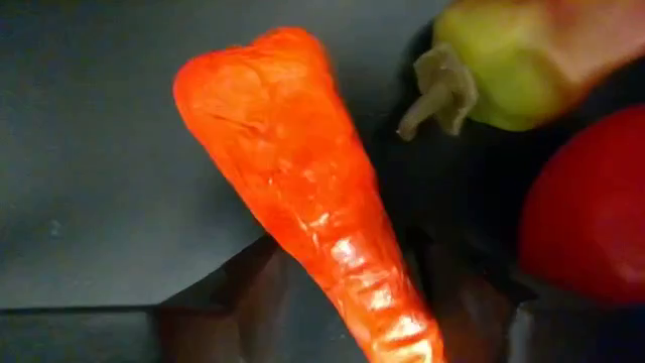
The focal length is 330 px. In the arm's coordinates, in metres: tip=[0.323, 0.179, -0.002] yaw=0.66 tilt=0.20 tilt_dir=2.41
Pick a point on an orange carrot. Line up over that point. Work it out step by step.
Orange carrot: pixel (313, 192)
Where the gripper would land: (357, 238)
Error right in the image ≈ -0.012 m
Error up in the image ≈ 0.020 m
Image right, in the arm's axes = (cos(yaw), sin(yaw)) = (cos(0.66), sin(0.66)) = (0.790, 0.613)
Image up, in the arm's axes = (-sin(yaw), cos(yaw)) = (-0.613, 0.790)
Move = error right × image right + error up × image up = -0.012 × (0.790, 0.613) + 0.020 × (-0.613, 0.790) = (-0.022, 0.008) m
Target = tip + move = (0.323, 0.179) + (-0.022, 0.008) = (0.301, 0.187) m
Length of the move = √((-0.022)² + 0.008²) = 0.023 m
Lined up already (within 0.02 m)? 0.023 ≥ 0.02, so no
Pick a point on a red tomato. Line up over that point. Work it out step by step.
Red tomato: pixel (584, 202)
Where the gripper would land: (357, 238)
Error right in the image ≈ 0.050 m
Error up in the image ≈ 0.019 m
Image right, in the arm's axes = (cos(yaw), sin(yaw)) = (cos(0.66), sin(0.66)) = (0.790, 0.613)
Image up, in the arm's axes = (-sin(yaw), cos(yaw)) = (-0.613, 0.790)
Move = error right × image right + error up × image up = 0.050 × (0.790, 0.613) + 0.019 × (-0.613, 0.790) = (0.028, 0.046) m
Target = tip + move = (0.323, 0.179) + (0.028, 0.046) = (0.351, 0.225) m
Length of the move = √(0.028² + 0.046²) = 0.054 m
Lined up already (within 0.02 m)? 0.054 ≥ 0.02, so no
